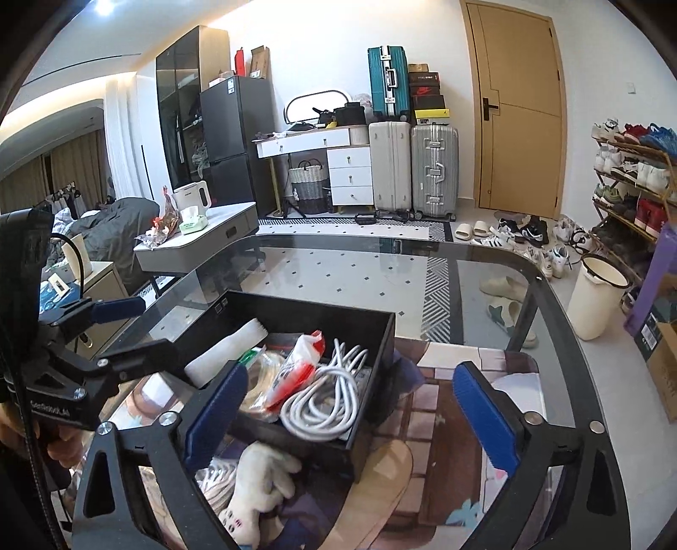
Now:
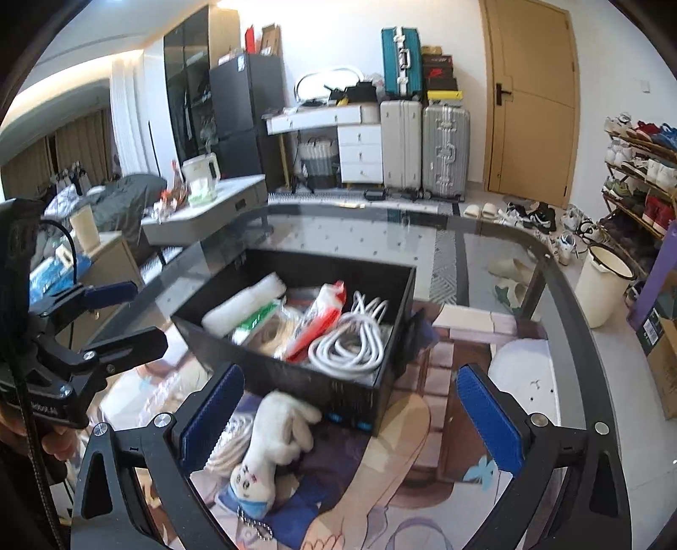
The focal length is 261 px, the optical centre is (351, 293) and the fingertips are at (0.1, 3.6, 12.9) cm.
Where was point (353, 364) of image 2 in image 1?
[325, 424]
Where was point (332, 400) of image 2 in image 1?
[310, 453]
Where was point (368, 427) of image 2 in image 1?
[348, 476]
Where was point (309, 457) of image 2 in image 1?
[292, 503]
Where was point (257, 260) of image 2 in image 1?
[238, 304]
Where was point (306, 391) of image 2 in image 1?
[285, 443]
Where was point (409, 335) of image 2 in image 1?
[389, 384]
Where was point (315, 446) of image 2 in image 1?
[297, 492]
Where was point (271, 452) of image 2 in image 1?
[253, 501]
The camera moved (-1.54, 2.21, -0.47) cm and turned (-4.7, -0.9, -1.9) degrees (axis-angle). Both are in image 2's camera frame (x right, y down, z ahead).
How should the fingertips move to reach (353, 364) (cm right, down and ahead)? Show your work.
Same point in image 1: (325, 424)
Lens distortion: too large to triangulate
Depth ≈ 13.6 cm
Right of the camera = (x - centre x) × depth / focal length = (353 - 351) × 13.6 / 261 = 0.1 cm
Down from the camera = (y - centre y) × depth / focal length = (364 - 293) × 13.6 / 261 = 3.7 cm
From the fingertips = (right, down, depth) - fingertips = (0.1, 3.7, 13.6) - (0.1, 3.6, 12.9) = (0.0, 0.1, 0.7) cm
Would closing now pinch that exact spot? maybe
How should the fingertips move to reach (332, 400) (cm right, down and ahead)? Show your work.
Same point in image 1: (310, 453)
Lens distortion: too large to triangulate
Depth ≈ 15.1 cm
Right of the camera ≈ -1.2 cm
Down from the camera ≈ 6.6 cm
From the fingertips = (right, down, depth) - fingertips = (-1.2, 6.6, 15.1) - (0.1, 3.6, 12.9) = (-1.3, 3.0, 2.2) cm
Would closing now pinch that exact spot? no
